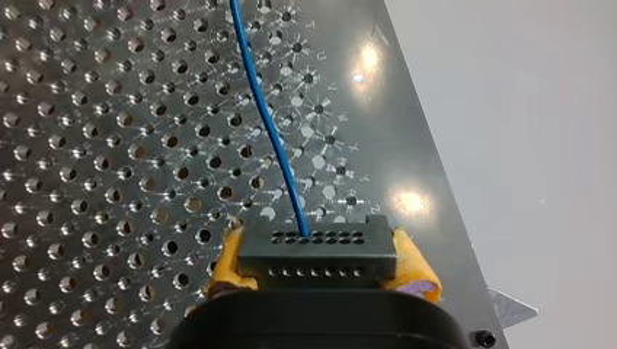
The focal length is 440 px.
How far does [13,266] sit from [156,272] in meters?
0.079

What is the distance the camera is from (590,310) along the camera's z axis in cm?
29.2

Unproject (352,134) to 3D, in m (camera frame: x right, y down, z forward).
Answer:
(0.026, -0.032, 0.269)

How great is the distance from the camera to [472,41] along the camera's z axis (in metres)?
0.294

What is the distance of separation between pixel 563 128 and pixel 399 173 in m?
0.124

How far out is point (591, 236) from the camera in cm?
29.5

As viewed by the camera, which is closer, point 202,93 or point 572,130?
point 202,93

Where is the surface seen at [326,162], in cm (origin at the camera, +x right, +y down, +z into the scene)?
(1.0, -1.5, 26.6)

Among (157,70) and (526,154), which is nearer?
(157,70)

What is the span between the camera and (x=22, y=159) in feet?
0.826

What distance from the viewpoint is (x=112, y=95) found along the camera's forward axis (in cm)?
25.8

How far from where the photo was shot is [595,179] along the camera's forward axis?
298 millimetres

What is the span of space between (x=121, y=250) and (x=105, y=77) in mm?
102

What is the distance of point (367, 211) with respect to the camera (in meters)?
0.267

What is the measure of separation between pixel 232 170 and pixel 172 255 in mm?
60

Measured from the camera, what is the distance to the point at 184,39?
263 millimetres

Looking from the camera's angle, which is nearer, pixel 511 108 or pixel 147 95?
pixel 147 95
